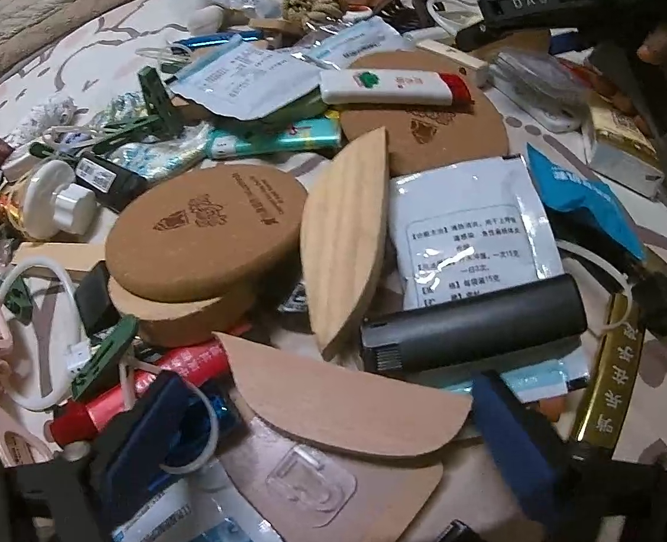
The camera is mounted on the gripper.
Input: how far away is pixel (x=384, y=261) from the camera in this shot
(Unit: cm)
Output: 14.6
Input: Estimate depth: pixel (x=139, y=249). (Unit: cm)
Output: 13.4
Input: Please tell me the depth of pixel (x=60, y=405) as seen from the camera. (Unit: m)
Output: 0.123
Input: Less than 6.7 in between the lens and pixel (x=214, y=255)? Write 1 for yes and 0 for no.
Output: 1
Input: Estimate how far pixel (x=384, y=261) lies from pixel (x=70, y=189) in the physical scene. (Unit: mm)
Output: 183
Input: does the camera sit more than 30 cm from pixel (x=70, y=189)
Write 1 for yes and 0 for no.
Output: 0
